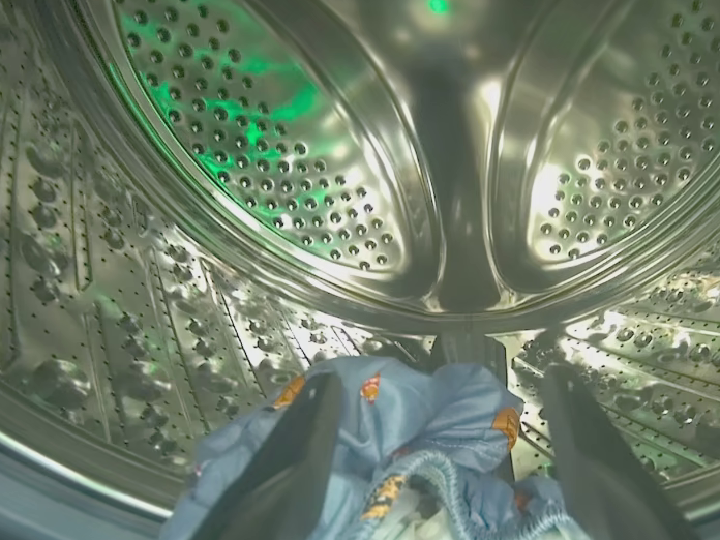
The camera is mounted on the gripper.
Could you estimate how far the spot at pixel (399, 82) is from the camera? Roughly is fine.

That's 36 centimetres.

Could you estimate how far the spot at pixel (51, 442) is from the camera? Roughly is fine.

That's 18 centimetres.

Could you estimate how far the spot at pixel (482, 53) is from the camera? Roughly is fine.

That's 34 centimetres.

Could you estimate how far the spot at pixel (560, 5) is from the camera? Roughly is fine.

That's 32 centimetres.

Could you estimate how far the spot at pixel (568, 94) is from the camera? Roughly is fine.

That's 35 centimetres.

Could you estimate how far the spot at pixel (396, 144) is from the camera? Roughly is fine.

That's 39 centimetres.

